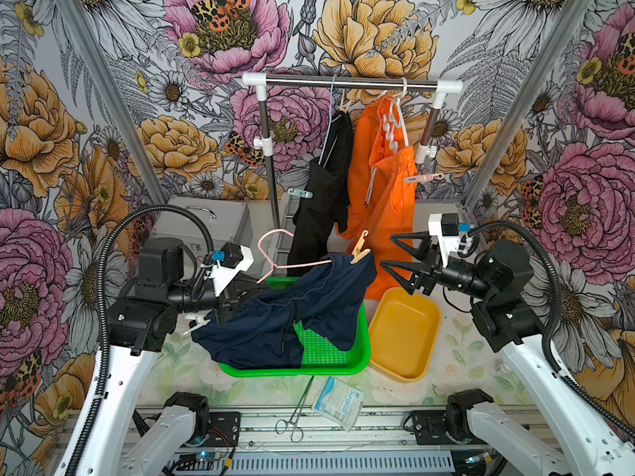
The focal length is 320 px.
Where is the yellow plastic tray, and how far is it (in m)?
(405, 324), 0.930 m
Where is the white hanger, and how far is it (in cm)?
(398, 98), 71.4 cm
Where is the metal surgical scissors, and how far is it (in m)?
(296, 435), 0.748 m
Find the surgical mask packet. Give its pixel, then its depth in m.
(340, 402), 0.789 m
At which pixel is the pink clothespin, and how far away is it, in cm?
(408, 179), 67.4 cm
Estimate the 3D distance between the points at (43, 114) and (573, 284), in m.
1.30
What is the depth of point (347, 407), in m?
0.78
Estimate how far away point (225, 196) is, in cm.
126.0
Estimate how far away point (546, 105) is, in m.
0.89
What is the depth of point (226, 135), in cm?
105.4
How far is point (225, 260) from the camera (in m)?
0.50
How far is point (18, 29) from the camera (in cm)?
64.1
